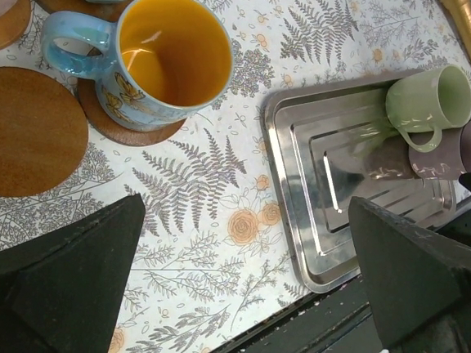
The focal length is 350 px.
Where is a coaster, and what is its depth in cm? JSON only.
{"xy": [10, 128], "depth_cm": 28.8}
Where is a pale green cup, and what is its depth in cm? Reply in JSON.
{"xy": [429, 101], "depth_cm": 46.5}
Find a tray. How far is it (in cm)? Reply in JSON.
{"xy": [325, 119], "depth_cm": 47.4}
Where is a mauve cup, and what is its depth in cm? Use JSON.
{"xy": [463, 153], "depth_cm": 51.2}
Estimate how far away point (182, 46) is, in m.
0.30
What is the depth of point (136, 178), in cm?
34.7
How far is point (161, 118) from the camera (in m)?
0.27
